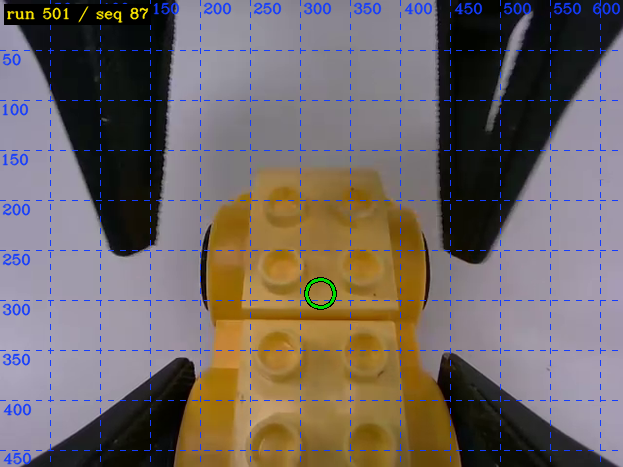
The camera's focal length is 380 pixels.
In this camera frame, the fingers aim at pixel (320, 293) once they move up.
